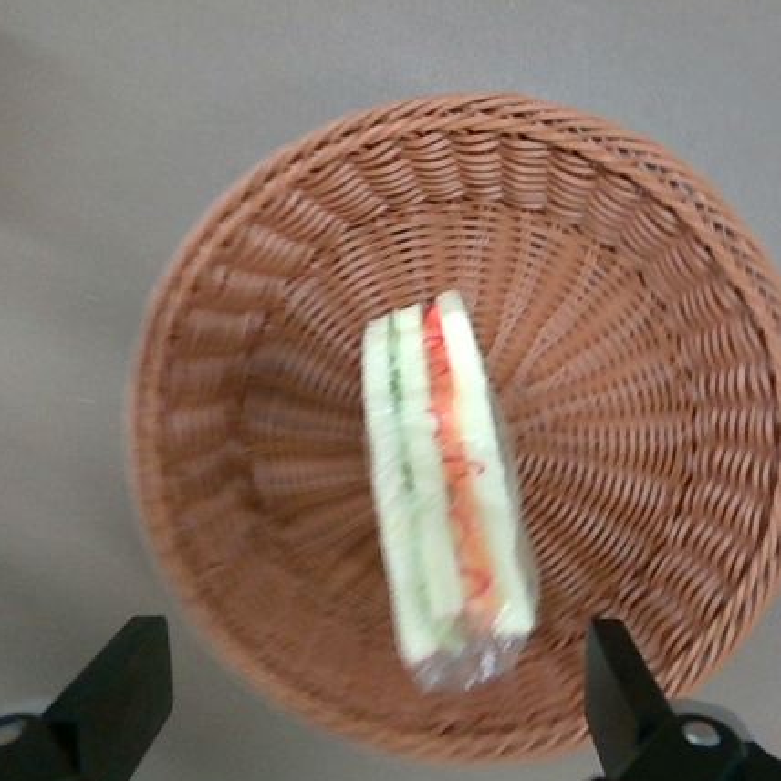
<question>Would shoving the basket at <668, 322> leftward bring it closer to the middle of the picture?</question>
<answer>Yes.</answer>
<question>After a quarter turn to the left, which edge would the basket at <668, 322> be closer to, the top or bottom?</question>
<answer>Top.</answer>
